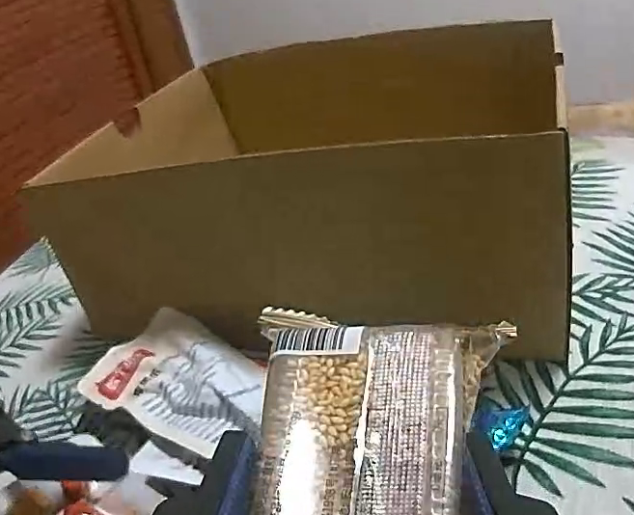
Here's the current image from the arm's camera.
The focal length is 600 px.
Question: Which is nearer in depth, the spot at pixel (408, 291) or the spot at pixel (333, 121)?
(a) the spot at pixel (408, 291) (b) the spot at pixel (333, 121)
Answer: a

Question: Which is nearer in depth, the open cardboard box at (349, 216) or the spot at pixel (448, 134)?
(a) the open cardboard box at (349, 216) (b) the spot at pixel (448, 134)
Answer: a

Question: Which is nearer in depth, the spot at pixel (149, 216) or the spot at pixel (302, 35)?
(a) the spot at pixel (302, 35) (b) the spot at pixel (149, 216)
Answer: b

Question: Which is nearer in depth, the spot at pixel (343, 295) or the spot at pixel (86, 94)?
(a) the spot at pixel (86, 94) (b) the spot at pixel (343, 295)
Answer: b

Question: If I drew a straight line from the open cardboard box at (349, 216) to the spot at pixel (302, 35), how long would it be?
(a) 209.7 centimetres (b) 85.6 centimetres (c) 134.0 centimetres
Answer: a

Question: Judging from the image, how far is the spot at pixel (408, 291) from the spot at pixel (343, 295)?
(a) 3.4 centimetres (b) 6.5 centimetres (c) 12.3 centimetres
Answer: a

